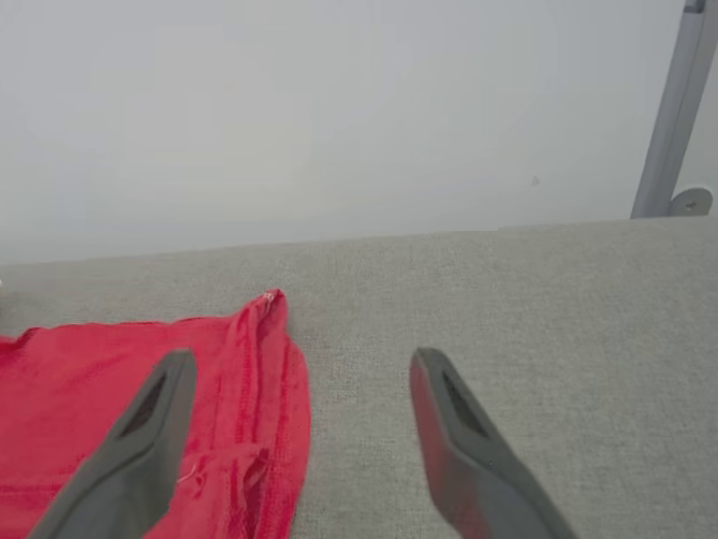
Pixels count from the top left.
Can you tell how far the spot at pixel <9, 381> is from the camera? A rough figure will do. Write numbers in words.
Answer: thirty-one centimetres
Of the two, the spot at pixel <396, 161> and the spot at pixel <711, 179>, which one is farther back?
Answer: the spot at pixel <711, 179>
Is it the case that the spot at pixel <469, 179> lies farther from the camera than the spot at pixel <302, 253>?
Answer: yep
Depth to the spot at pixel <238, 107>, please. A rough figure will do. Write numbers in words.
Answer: fifty-three centimetres
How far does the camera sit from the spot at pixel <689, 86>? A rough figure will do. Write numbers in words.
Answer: fifty-nine centimetres
